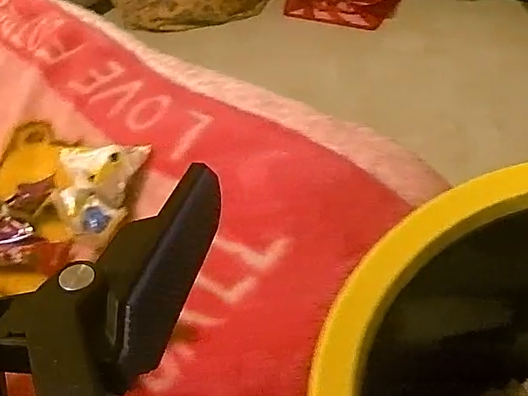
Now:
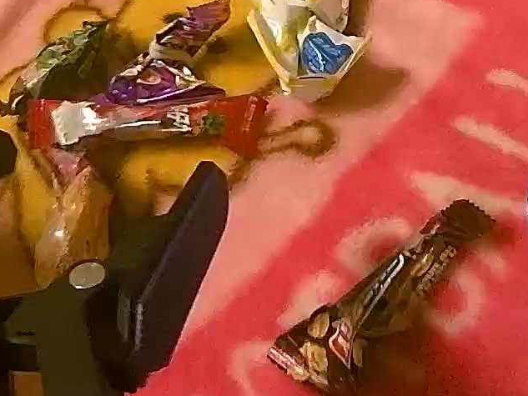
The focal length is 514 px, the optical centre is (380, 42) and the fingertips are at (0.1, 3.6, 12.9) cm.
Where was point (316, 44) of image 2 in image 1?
[92, 214]
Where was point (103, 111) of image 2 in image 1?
out of view
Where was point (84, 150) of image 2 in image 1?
out of view
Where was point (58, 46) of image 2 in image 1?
out of view
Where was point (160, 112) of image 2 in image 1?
[6, 250]
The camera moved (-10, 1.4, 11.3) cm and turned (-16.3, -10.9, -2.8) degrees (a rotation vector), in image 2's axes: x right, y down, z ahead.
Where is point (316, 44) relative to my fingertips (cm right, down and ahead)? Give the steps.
Match in image 1: (92, 214)
Lens distortion: too large to triangulate
Depth ≈ 20.0 cm
Right of the camera = (x - centre x) * depth / focal length = (316 - 380) * 20.0 / 514 = -2.5 cm
Down from the camera = (y - centre y) * depth / focal length = (44 - 42) * 20.0 / 514 = 0.1 cm
From the fingertips = (right, down, depth) - fingertips = (-2.5, 0.1, 20.0) - (0.1, 3.6, 12.9) = (-2.6, -3.5, 7.1) cm
Between the fingers? no
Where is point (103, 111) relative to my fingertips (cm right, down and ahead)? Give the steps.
Match in image 1: out of view, so can't triangulate
Depth ≈ 19.6 cm
Right of the camera ≈ -11.9 cm
Down from the camera ≈ 2.9 cm
From the fingertips = (right, down, depth) - fingertips = (-11.9, 2.9, 19.6) - (0.1, 3.6, 12.9) = (-12.0, -0.7, 6.7) cm
Between the fingers? no
